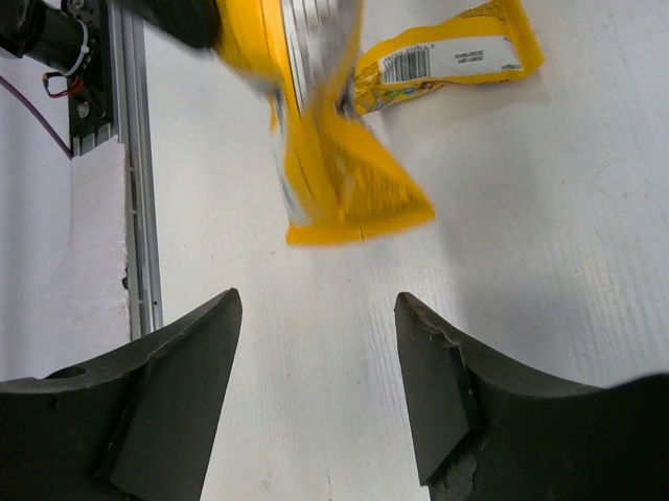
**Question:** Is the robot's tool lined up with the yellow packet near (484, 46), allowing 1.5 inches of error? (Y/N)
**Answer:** N

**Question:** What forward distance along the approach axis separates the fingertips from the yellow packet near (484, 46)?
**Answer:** 0.163 metres

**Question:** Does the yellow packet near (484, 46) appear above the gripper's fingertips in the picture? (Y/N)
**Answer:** Y

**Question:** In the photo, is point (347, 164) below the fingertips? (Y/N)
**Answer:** N

